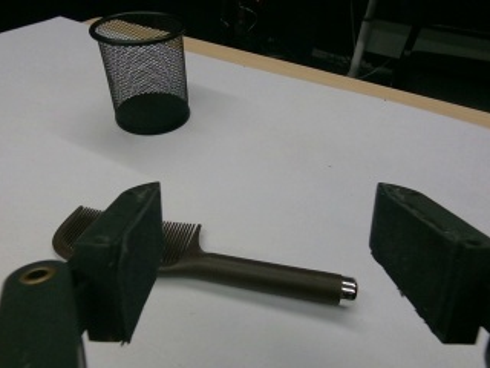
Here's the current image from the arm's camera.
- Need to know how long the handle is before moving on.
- 4.4in
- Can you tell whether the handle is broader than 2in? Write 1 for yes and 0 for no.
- 0
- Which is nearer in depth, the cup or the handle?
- the handle
